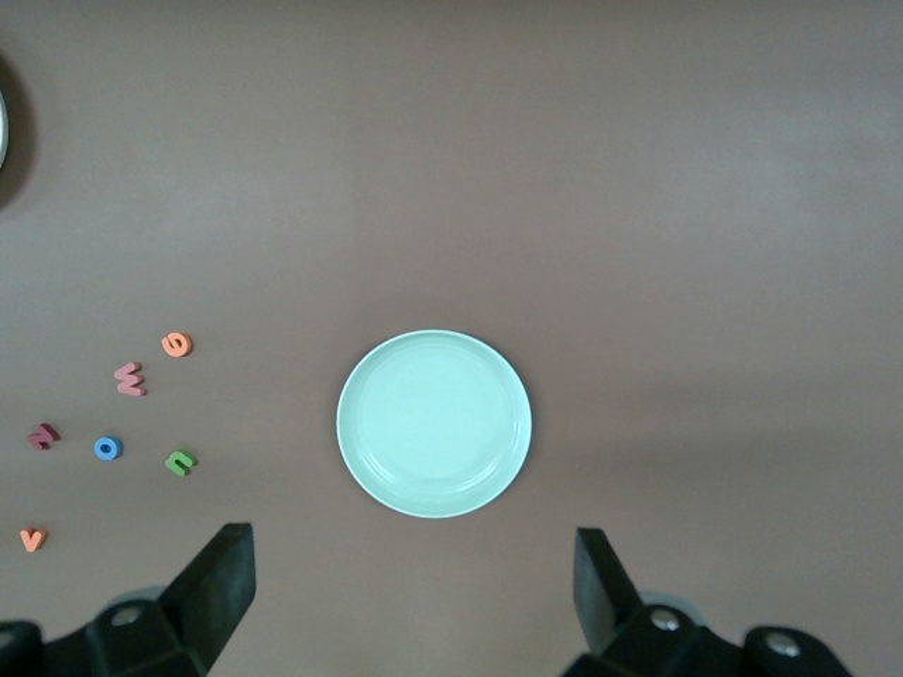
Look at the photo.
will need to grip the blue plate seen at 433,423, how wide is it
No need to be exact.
~8 in.
